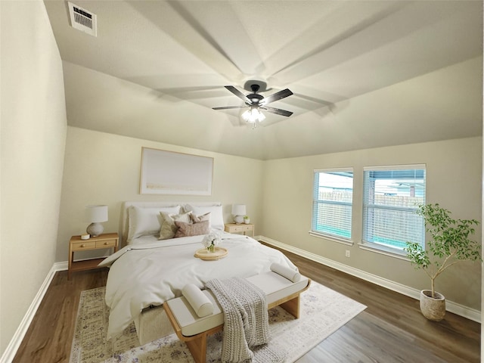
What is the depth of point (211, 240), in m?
2.541
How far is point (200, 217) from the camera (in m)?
3.556
